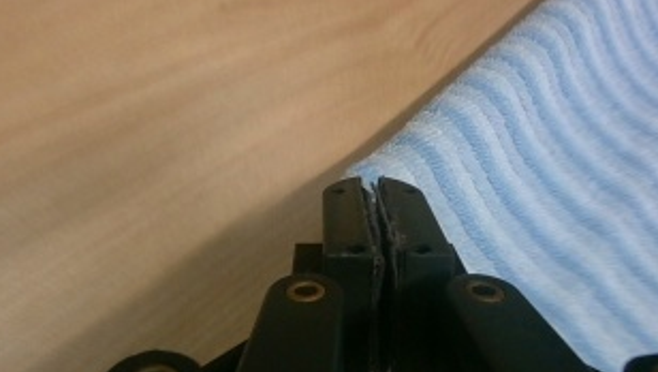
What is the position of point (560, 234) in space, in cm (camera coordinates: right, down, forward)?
(7.7, 1.6, 15.3)

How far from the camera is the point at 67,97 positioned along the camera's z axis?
12.8cm

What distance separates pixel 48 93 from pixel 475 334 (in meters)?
0.126

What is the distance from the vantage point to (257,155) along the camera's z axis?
5.36 inches

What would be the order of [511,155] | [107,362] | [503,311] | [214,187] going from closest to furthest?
[503,311] → [107,362] → [214,187] → [511,155]

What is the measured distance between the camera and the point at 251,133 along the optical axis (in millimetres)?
138

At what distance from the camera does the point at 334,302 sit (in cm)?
7.1

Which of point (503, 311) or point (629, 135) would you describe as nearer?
point (503, 311)

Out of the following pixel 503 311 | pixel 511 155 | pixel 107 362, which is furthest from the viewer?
pixel 511 155

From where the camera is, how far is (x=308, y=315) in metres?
0.068

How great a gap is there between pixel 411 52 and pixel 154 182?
0.100m

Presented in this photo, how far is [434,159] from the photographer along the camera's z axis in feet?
0.463

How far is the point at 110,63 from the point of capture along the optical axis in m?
0.136

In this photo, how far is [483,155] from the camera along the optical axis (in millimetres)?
155

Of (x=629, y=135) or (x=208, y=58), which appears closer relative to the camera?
(x=208, y=58)

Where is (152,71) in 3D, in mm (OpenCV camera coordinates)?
(-53, -34, 139)

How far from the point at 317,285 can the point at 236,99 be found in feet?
0.274

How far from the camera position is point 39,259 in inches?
4.29

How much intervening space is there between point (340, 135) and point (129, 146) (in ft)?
0.202

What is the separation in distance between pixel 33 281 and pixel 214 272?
42 millimetres

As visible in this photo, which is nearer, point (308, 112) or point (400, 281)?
point (400, 281)

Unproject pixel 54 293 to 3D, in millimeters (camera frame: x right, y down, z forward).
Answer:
(-65, 26, 107)
